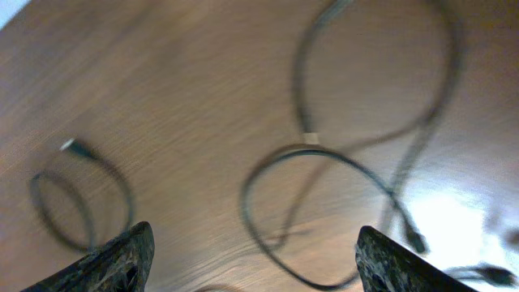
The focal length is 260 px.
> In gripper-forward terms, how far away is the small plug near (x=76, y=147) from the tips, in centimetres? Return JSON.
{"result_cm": 24.5}
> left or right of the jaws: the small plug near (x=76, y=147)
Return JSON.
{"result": "left"}
